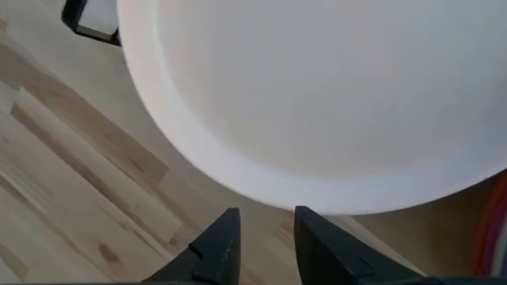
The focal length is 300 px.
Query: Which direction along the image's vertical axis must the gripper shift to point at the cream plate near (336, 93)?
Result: up
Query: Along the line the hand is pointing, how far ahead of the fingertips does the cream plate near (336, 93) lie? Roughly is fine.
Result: around 5 centimetres
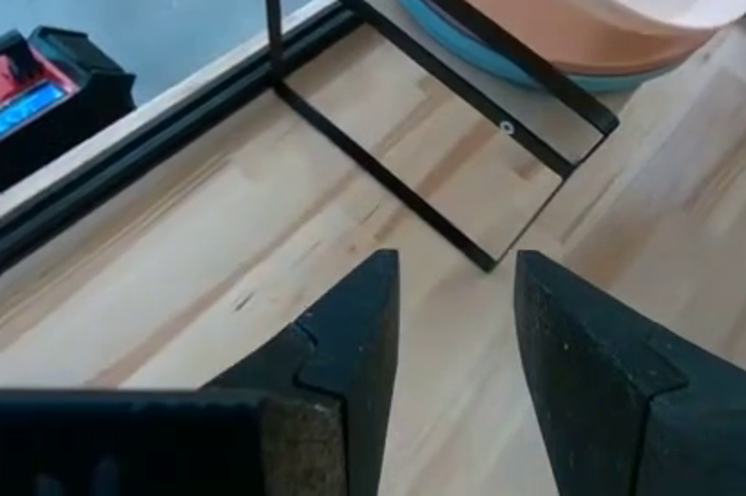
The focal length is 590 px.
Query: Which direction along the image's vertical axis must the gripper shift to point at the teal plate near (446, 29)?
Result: up
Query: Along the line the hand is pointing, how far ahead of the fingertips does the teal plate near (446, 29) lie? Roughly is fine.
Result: around 17 centimetres
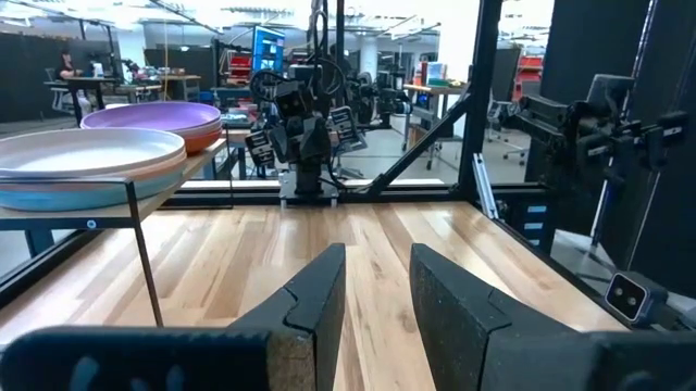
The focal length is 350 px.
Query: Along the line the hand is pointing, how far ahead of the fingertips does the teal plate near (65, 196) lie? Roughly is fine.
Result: around 19 centimetres
